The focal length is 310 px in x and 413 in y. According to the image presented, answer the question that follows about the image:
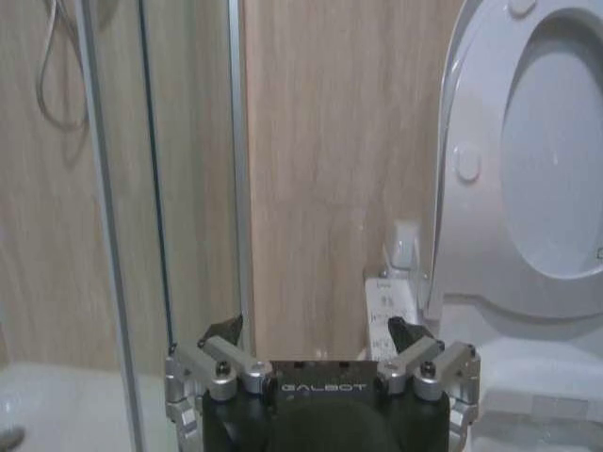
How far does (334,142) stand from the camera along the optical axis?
2.562ft

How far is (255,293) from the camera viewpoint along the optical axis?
0.843m

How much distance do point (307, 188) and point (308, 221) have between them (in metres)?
0.065

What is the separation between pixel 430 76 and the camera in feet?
2.431

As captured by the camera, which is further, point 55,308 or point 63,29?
point 55,308

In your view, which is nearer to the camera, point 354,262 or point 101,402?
point 354,262

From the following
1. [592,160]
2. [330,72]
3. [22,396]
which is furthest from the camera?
[22,396]

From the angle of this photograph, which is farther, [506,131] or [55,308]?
[55,308]

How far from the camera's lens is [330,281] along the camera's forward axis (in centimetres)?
81.7

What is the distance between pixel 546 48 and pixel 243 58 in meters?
0.626

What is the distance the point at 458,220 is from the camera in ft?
1.452

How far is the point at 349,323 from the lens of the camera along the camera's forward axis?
0.833m

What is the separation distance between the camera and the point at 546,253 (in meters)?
0.497

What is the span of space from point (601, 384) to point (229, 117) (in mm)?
784

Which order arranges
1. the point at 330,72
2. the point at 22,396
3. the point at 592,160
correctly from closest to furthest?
the point at 592,160
the point at 330,72
the point at 22,396

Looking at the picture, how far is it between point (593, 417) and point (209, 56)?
80.2cm

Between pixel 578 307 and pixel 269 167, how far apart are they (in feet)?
2.116

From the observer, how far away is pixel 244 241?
2.656 ft

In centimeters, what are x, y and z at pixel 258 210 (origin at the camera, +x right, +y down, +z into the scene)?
(-11.9, -3.6, 82.0)

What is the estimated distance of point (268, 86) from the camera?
78.2 centimetres

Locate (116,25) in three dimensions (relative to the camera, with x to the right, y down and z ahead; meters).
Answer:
(-0.219, -0.179, 0.357)

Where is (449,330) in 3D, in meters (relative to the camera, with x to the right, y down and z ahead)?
(0.229, 0.119, 0.470)

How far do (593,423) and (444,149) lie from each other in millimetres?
350
